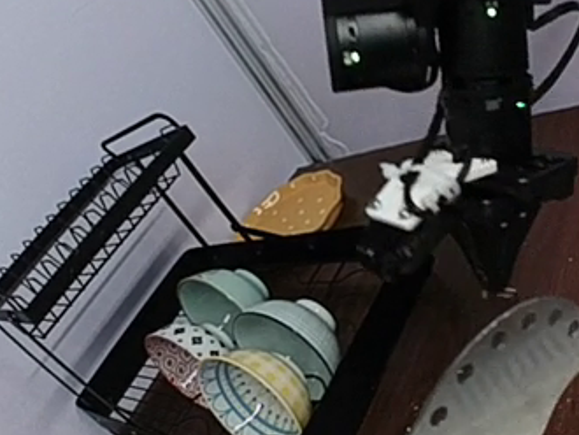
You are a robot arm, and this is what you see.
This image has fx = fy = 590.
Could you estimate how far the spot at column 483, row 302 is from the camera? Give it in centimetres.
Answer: 52
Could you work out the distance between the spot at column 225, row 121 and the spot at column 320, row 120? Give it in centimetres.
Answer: 17
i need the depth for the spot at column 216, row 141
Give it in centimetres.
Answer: 91
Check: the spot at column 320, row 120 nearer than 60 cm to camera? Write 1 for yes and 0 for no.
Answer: 0
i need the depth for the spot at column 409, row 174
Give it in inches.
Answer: 13
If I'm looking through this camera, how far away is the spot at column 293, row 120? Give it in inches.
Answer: 40
